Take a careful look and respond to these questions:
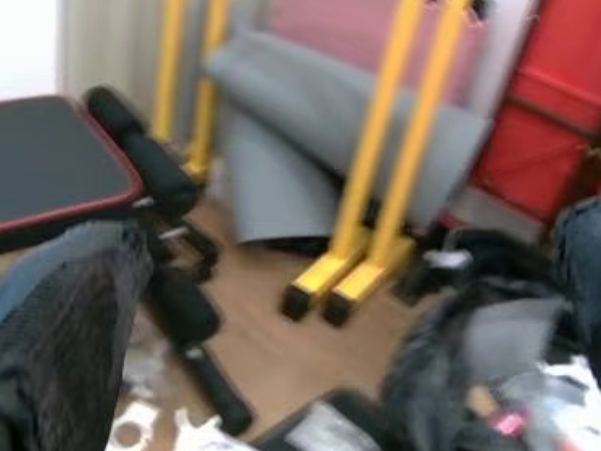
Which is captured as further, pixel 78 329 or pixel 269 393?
pixel 269 393

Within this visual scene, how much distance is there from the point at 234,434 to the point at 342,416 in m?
0.18

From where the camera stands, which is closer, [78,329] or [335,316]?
[78,329]

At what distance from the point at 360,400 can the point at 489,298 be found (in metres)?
0.28

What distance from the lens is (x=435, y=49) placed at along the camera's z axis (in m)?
1.11

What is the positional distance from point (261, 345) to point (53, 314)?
1.16 m

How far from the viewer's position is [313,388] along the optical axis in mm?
1160

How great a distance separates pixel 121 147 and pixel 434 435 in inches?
21.85

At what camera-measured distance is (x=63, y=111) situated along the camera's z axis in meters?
0.88

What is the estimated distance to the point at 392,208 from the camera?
130.7 cm

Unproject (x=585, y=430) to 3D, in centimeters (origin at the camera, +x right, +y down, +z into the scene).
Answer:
(39.9, 28.5, 95.6)

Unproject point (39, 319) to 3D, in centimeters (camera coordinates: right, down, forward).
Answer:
(-2.9, 1.0, 7.3)

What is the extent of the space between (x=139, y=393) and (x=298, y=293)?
357 mm

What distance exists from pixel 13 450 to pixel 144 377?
1.07 meters

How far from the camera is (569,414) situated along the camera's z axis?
38.30 inches

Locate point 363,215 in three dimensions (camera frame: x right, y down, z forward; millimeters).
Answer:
(136, -25, 1432)

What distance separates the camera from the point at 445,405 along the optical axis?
2.907 ft

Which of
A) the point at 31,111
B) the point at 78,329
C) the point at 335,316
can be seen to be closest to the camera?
the point at 78,329

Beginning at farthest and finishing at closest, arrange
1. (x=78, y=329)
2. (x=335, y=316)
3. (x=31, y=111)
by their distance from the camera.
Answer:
(x=335, y=316) → (x=31, y=111) → (x=78, y=329)

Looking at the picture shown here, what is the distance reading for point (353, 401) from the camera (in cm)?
114.9

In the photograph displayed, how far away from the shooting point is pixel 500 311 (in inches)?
38.75

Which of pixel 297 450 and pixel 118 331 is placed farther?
pixel 297 450

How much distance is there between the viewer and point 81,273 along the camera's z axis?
0.08 metres
